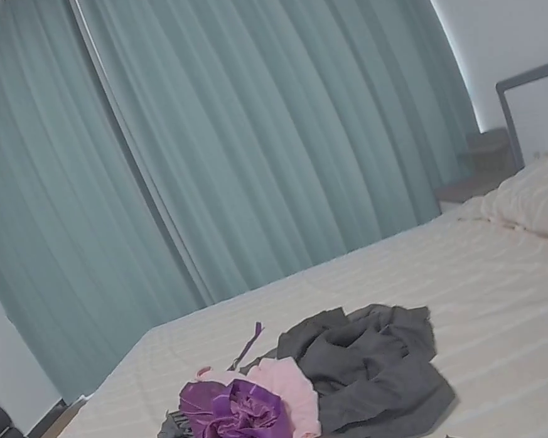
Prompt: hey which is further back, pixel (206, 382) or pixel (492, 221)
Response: Pixel (492, 221).

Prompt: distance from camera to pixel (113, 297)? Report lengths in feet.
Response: ~6.2 feet.

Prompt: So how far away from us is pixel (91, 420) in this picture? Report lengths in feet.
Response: ~2.6 feet.

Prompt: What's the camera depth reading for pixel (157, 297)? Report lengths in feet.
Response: ~6.1 feet.

